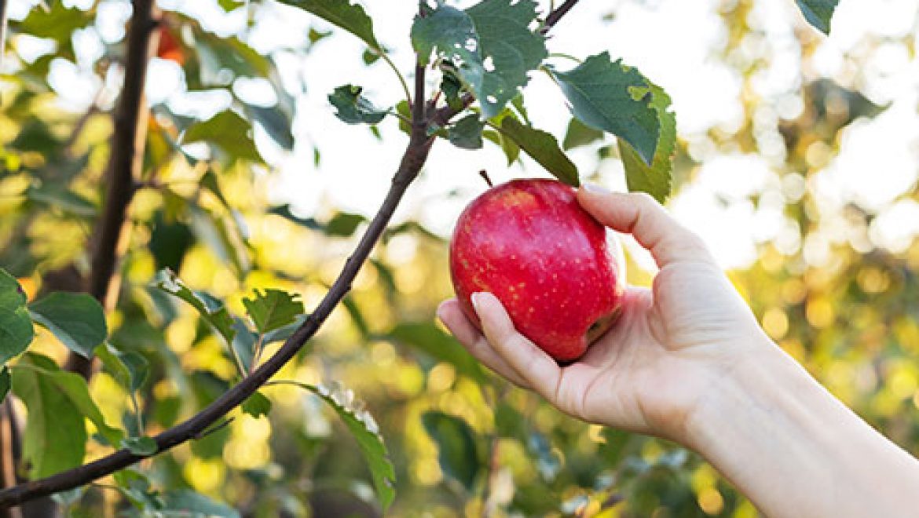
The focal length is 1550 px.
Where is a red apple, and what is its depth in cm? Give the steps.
Location: (539, 264)
Endpoints: (476, 198), (605, 330)
Apparent span = sqrt((605 - 476)**2 + (330 - 198)**2) = 185 px
True span ~ 8.2 cm
Distance from the camera = focal length * true span / apparent span = 1550 * 8.2 / 185 = 68.7 cm
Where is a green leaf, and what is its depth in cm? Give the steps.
Location: (361, 435)
Endpoints: (324, 384), (395, 493)
Apparent span = sqrt((395 - 324)**2 + (493 - 384)**2) = 130 px
True span ~ 5.5 cm
Distance from the camera = focal length * true span / apparent span = 1550 * 5.5 / 130 = 65.6 cm
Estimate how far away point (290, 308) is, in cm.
63.8
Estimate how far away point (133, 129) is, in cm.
76.3
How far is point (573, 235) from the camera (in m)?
0.686
